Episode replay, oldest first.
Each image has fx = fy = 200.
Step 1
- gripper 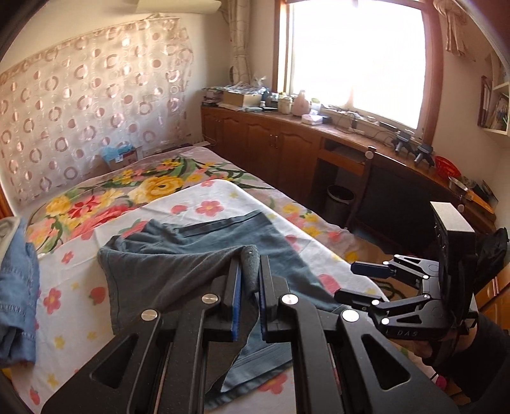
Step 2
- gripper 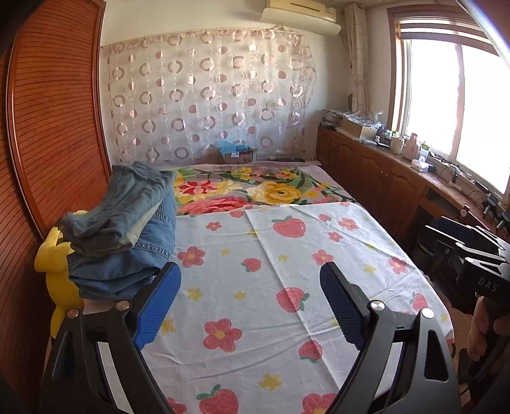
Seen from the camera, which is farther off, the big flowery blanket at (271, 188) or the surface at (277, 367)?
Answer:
The big flowery blanket at (271, 188) is deeper.
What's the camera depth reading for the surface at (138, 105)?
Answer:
The surface at (138, 105) sits about 5.5 ft away.
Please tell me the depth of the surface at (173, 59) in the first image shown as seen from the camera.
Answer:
That's 4.9 ft.
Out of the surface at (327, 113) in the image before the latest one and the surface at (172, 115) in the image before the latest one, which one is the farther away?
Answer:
It would be the surface at (172, 115) in the image before the latest one.
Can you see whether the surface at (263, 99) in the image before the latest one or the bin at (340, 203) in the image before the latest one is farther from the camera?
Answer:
the surface at (263, 99) in the image before the latest one
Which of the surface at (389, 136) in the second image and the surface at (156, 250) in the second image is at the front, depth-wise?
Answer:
The surface at (156, 250) in the second image sits closer.
